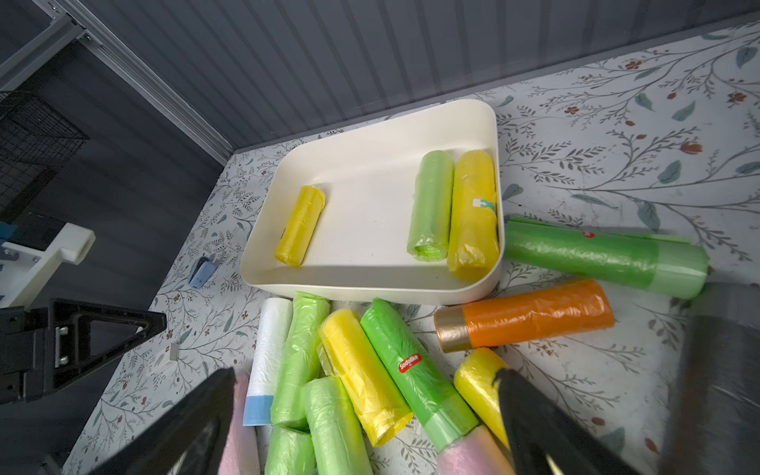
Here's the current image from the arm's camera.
Q: A curtain drawn across the picture starting from the right side would cover which first, the boxed green roll at (447, 418) or the small yellow roll at (310, 202)?
A: the boxed green roll
Q: In image pixel coordinates, with x growing rightward, does the small yellow roll at (310, 202) have a smaller x value than the boxed green roll at (447, 418)?
A: yes
Q: To drag a selection box from the center of the boxed green roll at (447, 418) to the center of the small yellow roll at (310, 202) in top-origin pixel coordinates, would the y displacement be positive or negative?
A: negative
Q: If paint floods the photo upward from the bottom, does the small yellow roll at (310, 202) stay clear of it longer than the boxed green roll at (447, 418)?
A: yes
